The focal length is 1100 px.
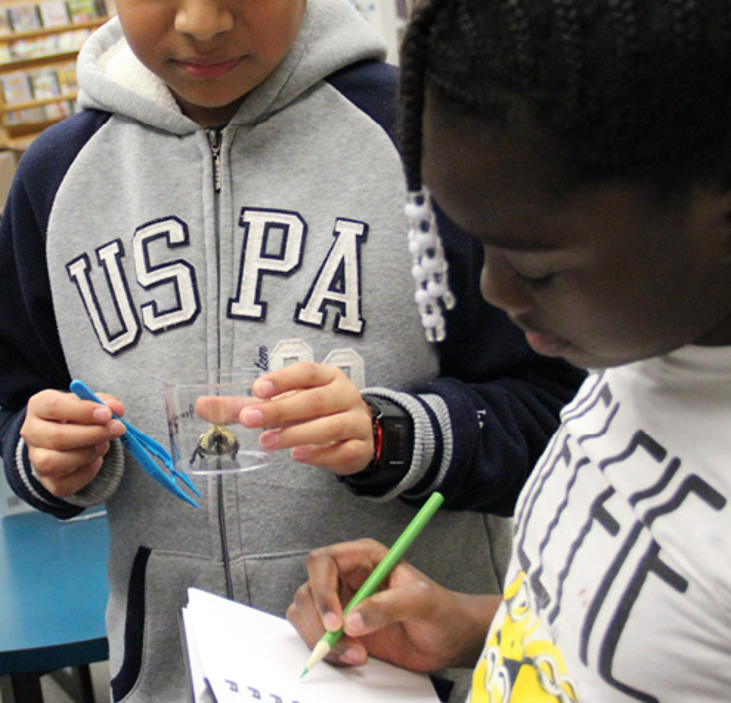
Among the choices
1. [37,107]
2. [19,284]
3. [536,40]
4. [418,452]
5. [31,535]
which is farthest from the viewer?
[37,107]

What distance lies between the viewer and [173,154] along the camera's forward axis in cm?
118

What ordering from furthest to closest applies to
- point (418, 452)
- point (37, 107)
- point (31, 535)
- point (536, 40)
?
1. point (37, 107)
2. point (31, 535)
3. point (418, 452)
4. point (536, 40)

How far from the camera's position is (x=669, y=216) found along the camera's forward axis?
0.59 metres

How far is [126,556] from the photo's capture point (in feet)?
4.00

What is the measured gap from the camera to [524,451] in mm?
1143

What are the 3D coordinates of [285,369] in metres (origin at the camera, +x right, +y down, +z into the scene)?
(-0.07, 0.02, 0.98)

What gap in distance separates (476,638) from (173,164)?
22.8 inches

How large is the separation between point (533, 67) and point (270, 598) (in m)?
0.73

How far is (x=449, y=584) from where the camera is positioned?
120 cm

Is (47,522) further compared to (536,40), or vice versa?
(47,522)

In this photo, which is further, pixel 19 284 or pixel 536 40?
pixel 19 284

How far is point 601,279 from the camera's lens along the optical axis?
24.0 inches

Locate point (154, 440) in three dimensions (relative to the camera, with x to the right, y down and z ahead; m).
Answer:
(-0.21, 0.09, 1.11)

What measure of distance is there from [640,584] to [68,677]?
2.31 meters

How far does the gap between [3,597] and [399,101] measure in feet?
3.89

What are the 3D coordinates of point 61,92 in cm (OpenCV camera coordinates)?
(-159, -136, 581)

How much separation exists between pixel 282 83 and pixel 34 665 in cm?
83

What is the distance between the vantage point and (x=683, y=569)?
0.62m

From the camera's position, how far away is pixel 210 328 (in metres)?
1.14

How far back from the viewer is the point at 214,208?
1155mm

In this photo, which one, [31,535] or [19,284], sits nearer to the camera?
[19,284]

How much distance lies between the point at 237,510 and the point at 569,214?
64 centimetres
